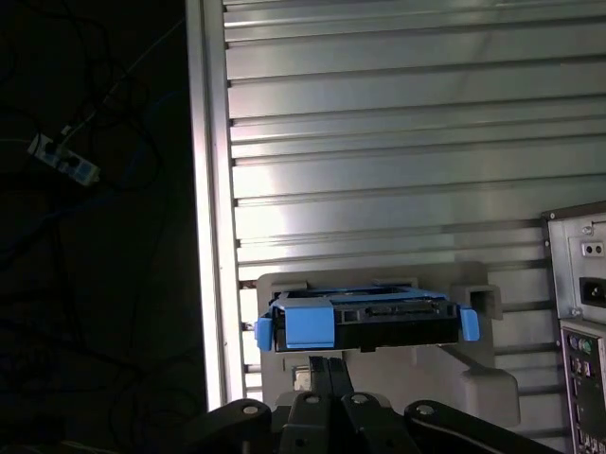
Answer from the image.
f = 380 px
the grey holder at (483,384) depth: 0.21 m.
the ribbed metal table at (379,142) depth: 0.37 m.
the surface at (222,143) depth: 0.36 m.
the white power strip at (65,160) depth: 1.19 m.
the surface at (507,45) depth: 0.37 m.
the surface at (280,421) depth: 0.11 m.
